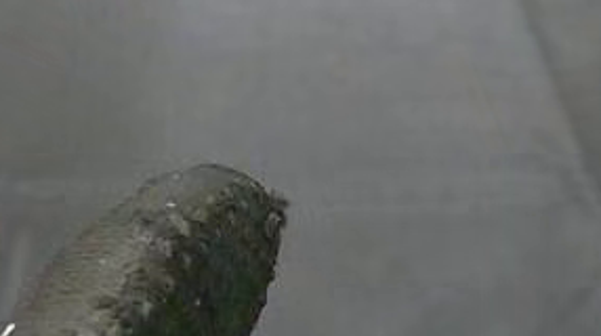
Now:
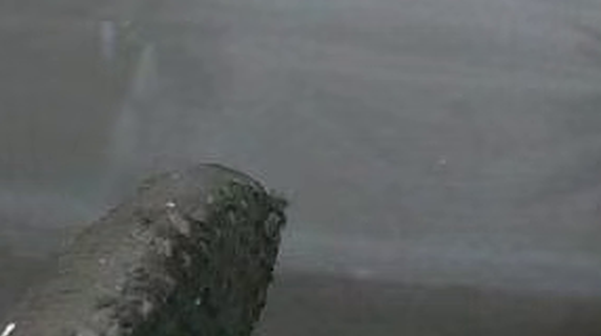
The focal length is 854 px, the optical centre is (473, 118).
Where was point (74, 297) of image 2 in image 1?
on the gripper
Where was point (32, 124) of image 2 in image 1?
out of view
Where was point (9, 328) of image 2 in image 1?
on the gripper
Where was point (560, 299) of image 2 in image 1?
out of view
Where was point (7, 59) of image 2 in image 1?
out of view
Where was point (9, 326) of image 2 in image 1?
on the gripper
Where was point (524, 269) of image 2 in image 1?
out of view
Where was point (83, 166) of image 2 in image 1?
out of view
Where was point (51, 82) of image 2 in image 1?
out of view
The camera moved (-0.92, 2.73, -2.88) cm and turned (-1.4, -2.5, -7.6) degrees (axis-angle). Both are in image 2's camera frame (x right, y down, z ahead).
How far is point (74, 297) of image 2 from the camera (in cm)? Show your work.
Same point in image 1: it moves with the camera, so can't triangulate
Depth by eye: about 6.6 cm
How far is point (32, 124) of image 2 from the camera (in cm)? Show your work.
Same point in image 1: out of view, so can't triangulate
Depth by eye: about 19.3 cm
